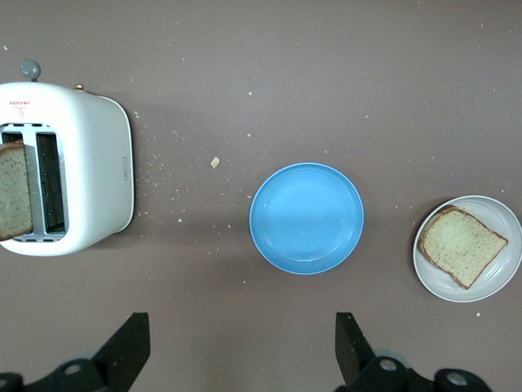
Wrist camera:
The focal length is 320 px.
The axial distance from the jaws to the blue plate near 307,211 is 400mm.
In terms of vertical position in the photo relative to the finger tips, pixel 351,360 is further down.
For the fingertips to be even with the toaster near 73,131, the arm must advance 234mm.
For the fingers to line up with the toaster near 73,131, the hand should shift 224mm to the left.
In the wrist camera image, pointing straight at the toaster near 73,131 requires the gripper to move up.
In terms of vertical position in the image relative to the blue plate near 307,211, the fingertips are further down.
